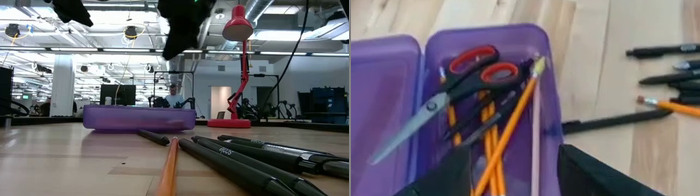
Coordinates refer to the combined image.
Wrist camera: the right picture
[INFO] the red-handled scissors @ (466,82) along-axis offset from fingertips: 25.0 cm.
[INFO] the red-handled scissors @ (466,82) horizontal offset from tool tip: 3.4 cm to the left.
